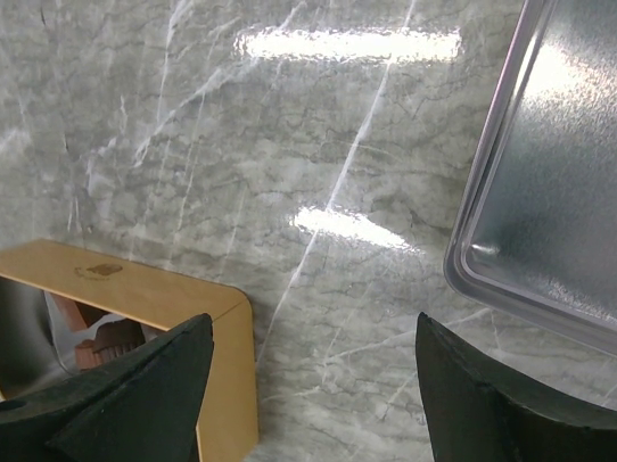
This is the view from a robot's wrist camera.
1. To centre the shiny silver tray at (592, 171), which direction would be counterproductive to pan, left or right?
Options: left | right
left
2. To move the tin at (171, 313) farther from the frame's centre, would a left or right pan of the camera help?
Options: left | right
right
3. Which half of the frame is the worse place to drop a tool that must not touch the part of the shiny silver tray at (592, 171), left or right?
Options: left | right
right
